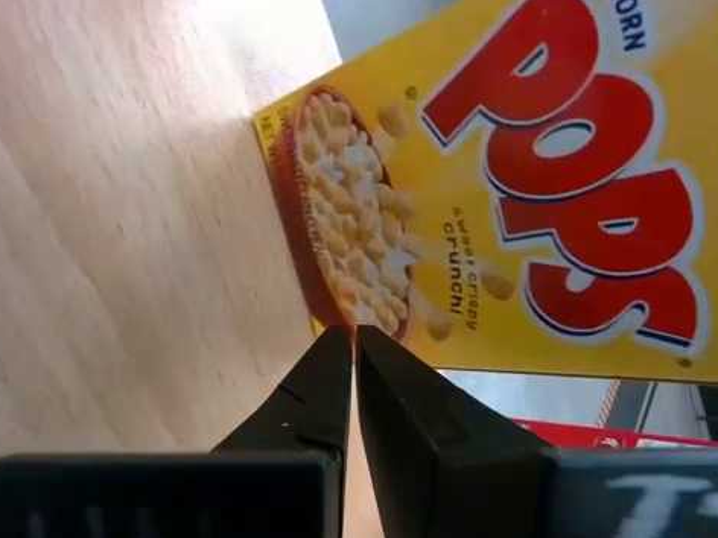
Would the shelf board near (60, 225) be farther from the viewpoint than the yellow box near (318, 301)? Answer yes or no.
No.
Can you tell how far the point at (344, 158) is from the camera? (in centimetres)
11.0 centimetres.
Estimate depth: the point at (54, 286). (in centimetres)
9.1 centimetres.
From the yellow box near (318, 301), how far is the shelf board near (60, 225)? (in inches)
2.6 inches.
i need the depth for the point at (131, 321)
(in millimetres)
102 millimetres.
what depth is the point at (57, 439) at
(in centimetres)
8.9 centimetres.
